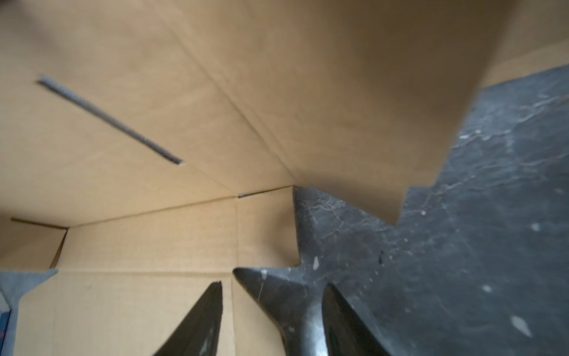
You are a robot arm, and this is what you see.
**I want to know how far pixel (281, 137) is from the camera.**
Around 8.0 cm

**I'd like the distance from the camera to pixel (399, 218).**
Around 10.3 cm

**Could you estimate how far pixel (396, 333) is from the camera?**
Around 9.9 cm

